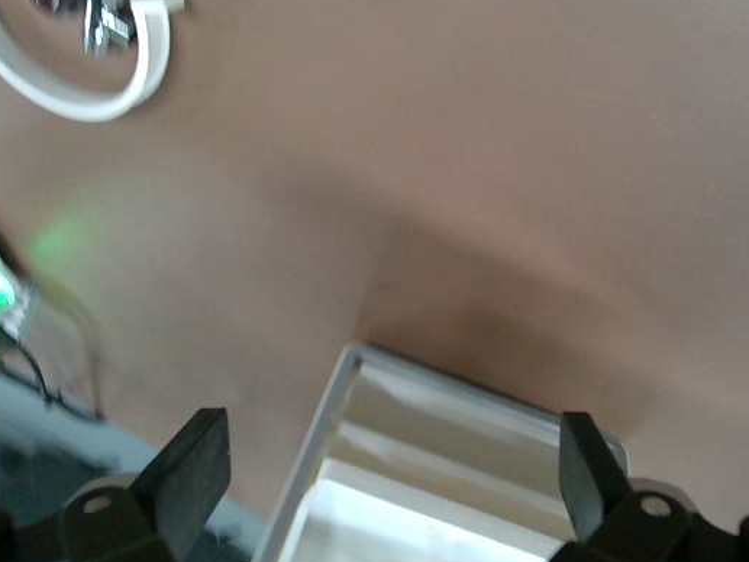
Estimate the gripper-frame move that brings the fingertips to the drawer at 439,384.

right 2.0 cm, down 11.4 cm, forward 35.2 cm

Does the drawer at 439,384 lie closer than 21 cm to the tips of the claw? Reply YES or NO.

NO

